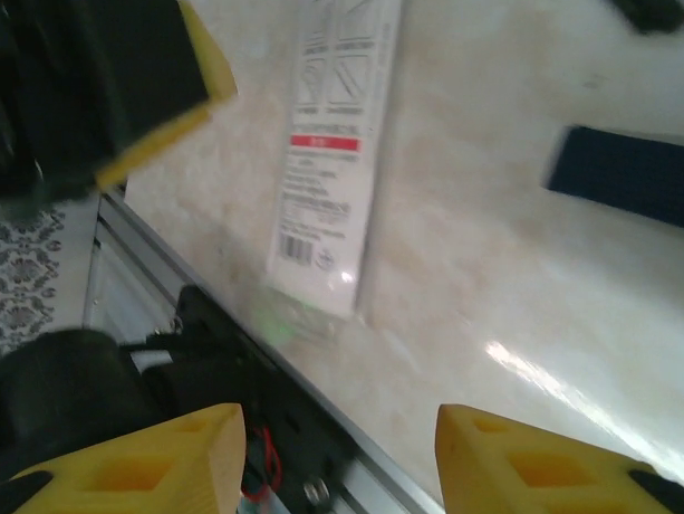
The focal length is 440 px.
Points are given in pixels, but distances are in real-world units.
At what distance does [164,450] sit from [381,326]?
0.170 meters

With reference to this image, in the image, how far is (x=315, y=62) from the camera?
0.854 ft

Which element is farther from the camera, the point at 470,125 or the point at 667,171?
the point at 470,125

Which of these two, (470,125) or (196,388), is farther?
(196,388)

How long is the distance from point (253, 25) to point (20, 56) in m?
0.216

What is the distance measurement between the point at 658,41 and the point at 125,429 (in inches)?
10.51

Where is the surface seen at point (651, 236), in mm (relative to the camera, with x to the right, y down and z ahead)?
(108, -7, 152)

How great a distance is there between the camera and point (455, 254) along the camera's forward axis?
0.664 feet

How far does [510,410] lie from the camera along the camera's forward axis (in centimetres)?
18.7

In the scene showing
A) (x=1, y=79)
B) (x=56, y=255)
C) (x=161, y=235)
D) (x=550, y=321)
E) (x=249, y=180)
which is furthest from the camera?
(x=56, y=255)

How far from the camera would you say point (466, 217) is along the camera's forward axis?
0.199 metres

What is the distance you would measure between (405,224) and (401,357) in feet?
0.222

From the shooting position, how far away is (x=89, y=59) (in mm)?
122

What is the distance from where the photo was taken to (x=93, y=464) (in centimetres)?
6.5

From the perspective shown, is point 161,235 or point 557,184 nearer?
point 557,184

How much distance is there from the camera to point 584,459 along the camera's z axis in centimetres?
6.7

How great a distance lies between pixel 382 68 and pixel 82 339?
0.700 feet

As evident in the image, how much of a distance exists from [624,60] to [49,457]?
277 mm

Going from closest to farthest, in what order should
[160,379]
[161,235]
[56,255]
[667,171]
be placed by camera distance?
[667,171] → [160,379] → [161,235] → [56,255]

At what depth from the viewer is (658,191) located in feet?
0.488

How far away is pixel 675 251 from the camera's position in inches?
5.83

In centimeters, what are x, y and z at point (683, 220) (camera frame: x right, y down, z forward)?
(11.3, -1.2, 14.5)

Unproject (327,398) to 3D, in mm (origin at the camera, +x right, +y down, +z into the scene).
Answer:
(-9, 84, 261)
